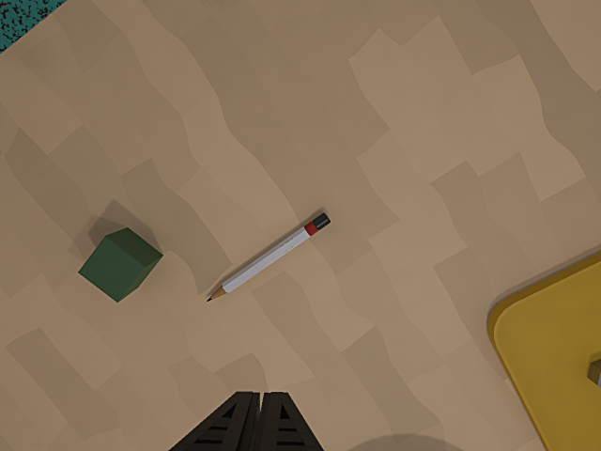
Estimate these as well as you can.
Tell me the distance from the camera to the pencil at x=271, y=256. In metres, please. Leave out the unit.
0.343
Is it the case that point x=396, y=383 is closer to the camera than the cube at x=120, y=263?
no
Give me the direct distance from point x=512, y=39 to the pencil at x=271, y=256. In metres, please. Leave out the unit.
0.270
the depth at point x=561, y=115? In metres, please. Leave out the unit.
0.327
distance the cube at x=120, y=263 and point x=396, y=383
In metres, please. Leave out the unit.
0.274
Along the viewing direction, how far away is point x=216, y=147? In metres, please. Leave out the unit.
0.338
